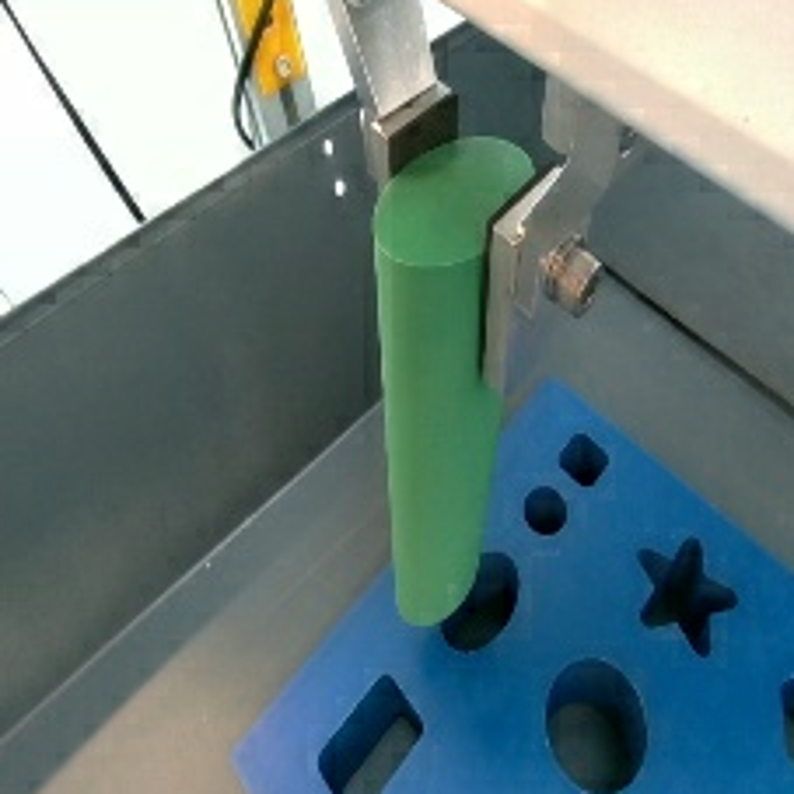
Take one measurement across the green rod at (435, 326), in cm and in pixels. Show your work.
Actual span ≈ 14.7 cm
Edge pixels: (398, 604), (460, 140)
Span in the image = √((460 - 398)² + (604 - 140)²) = 468 px
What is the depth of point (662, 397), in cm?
37.7
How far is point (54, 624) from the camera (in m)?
0.308
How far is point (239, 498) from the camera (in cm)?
35.6
